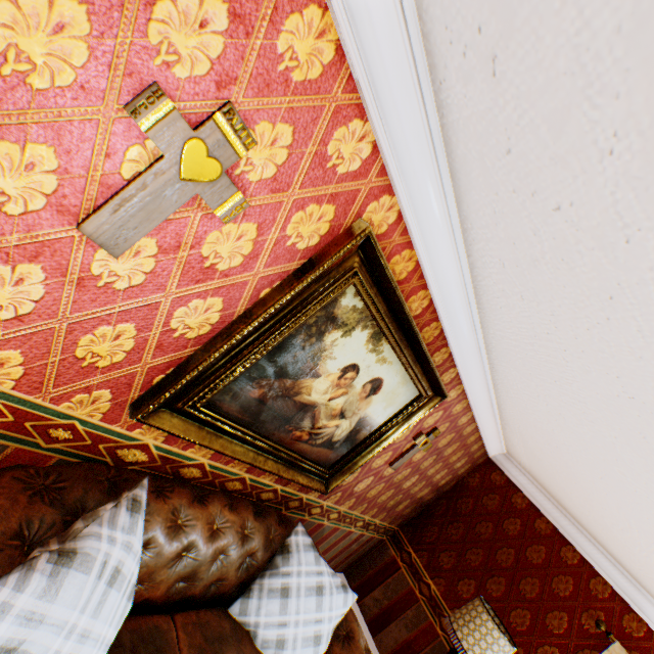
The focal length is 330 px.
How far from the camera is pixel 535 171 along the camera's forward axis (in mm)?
1070

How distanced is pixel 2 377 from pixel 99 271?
0.56 metres

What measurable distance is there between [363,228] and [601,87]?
0.86 metres

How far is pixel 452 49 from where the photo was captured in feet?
3.36

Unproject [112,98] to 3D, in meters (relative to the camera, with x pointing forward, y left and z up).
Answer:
(0.93, 0.61, 0.65)

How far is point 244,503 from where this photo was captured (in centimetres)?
233

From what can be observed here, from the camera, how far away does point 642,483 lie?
6.31ft

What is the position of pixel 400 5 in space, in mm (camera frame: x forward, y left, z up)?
(1021, -228, 1004)

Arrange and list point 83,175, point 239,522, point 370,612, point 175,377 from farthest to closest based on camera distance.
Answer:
point 370,612 → point 239,522 → point 175,377 → point 83,175

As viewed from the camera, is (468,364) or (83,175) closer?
(83,175)

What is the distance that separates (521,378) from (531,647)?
12.0ft

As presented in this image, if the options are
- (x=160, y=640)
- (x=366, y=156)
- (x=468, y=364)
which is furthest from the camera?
(x=468, y=364)

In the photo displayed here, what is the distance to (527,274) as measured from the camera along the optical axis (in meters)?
1.48

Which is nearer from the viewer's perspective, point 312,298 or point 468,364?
point 312,298

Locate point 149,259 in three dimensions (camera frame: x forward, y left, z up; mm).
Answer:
(1218, 660, 253)

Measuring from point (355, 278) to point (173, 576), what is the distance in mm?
1933

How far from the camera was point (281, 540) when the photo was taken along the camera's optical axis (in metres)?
2.49

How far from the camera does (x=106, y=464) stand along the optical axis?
1.64 m

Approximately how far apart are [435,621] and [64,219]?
5673 mm

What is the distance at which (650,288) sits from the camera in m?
1.01

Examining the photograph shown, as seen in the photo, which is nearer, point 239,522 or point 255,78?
point 255,78

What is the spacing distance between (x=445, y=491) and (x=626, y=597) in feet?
6.85

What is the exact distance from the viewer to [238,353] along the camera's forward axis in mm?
1605
